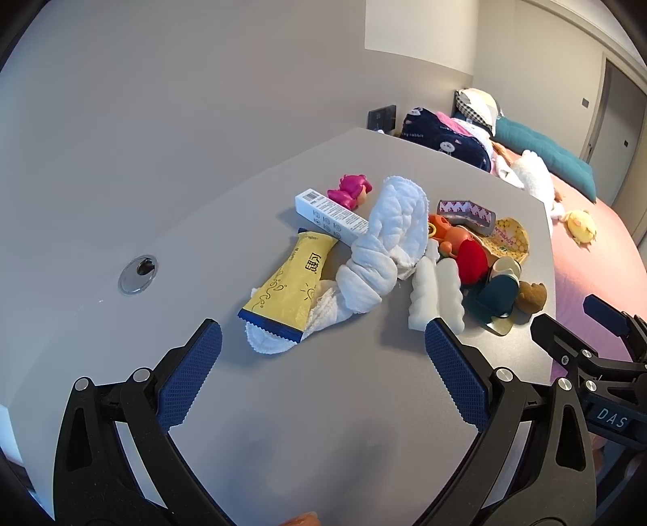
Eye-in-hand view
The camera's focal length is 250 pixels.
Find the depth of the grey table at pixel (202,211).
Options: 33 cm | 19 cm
33 cm
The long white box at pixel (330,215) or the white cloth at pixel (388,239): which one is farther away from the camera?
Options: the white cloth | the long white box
the long white box
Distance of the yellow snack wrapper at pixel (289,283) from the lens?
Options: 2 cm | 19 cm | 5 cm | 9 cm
19 cm
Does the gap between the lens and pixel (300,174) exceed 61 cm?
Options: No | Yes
No
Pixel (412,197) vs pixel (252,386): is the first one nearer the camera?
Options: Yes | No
No
